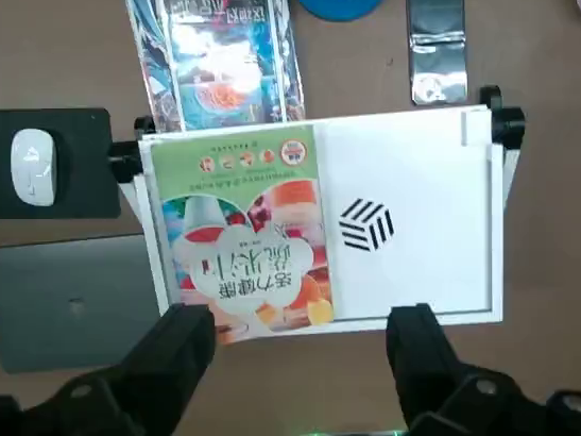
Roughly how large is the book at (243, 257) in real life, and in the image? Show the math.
Physical size ≈ 24.6 cm
Endpoints: (230, 134), (252, 336)
Apparent size = √((252 - 230)² + (336 - 134)²) = 203 px
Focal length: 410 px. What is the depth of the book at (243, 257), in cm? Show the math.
Distance from the camera = focal length × physical size / apparent size = 410 × 24.6 / 203 = 49.7 cm
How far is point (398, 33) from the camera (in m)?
0.55
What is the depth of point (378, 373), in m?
0.66
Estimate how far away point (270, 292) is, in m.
0.49
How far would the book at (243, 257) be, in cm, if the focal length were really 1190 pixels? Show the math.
Distance from the camera = focal length × physical size / apparent size = 1190 × 24.6 / 203 = 144.2 cm
